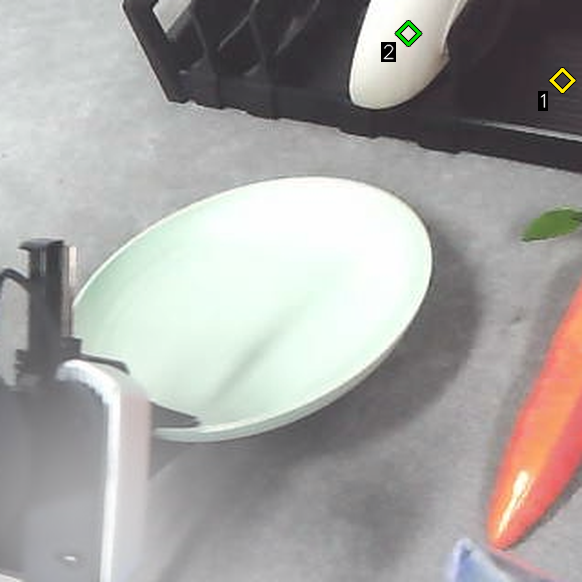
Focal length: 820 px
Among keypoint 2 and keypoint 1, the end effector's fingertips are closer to keypoint 2.
